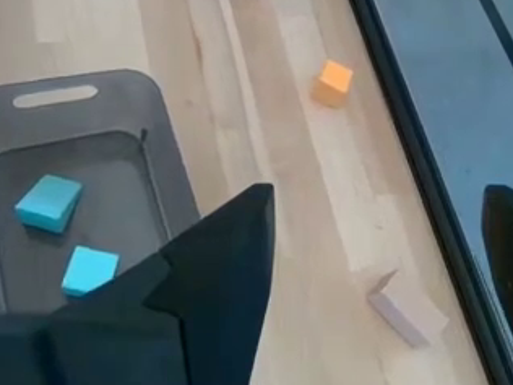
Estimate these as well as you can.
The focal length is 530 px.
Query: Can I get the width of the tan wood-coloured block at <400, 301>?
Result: ~0.040 m
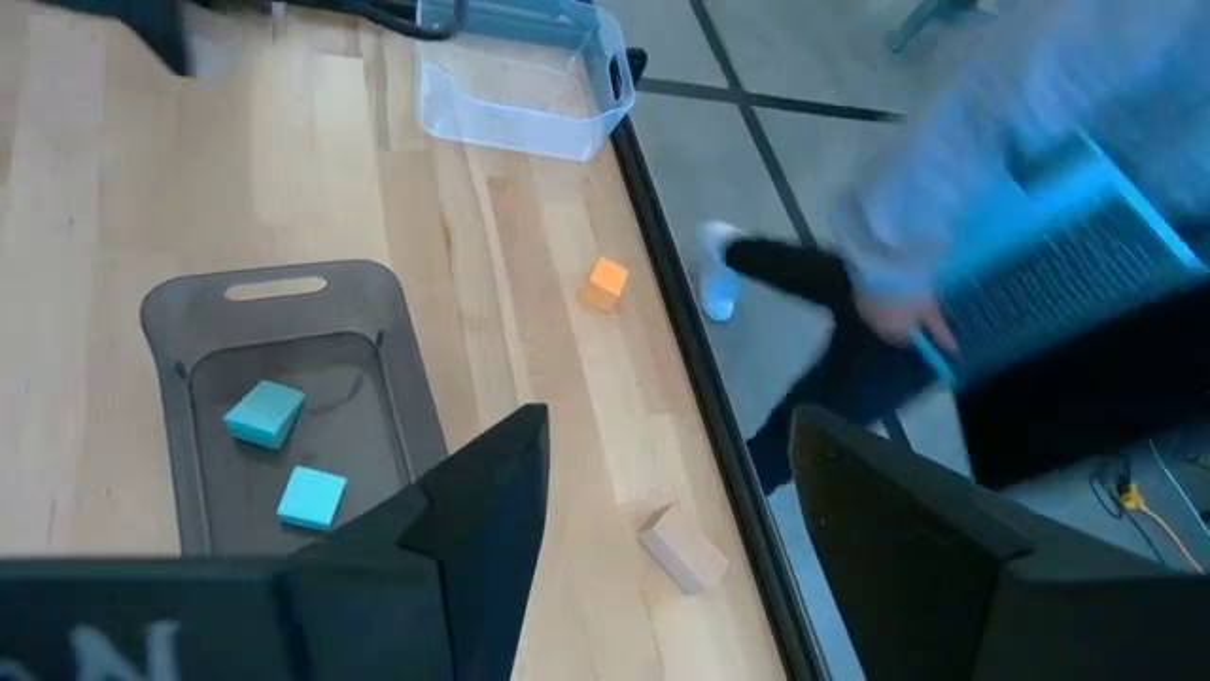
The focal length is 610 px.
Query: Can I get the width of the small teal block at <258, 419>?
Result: ~0.033 m
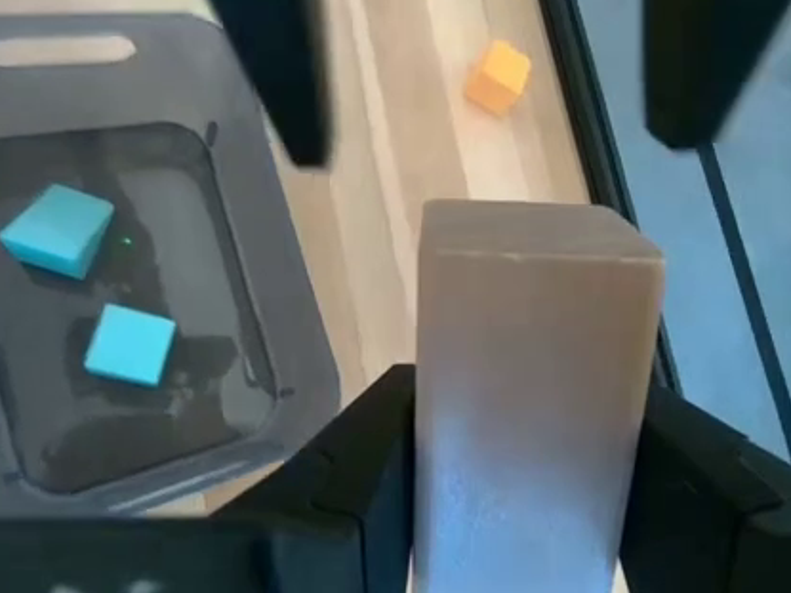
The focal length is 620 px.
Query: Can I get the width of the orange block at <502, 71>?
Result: ~0.033 m
